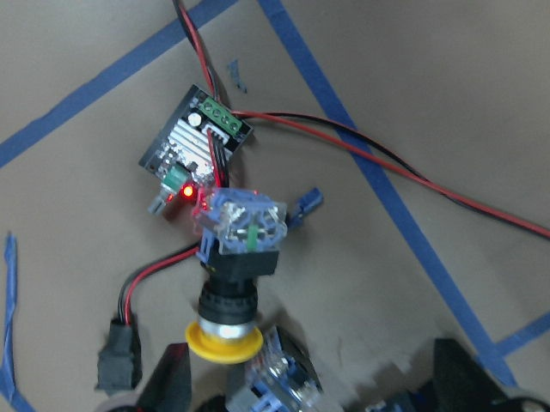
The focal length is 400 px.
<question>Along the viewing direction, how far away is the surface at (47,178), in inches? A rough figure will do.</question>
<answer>Approximately 8 in</answer>
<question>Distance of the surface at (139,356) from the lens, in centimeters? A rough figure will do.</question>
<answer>Approximately 22 cm</answer>
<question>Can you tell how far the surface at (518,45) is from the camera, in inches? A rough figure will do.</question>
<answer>Approximately 8 in</answer>
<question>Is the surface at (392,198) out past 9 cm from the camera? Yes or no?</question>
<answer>Yes</answer>
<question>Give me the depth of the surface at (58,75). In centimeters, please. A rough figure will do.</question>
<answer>Approximately 20 cm</answer>
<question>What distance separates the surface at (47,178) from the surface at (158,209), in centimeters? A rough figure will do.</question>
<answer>Approximately 6 cm</answer>
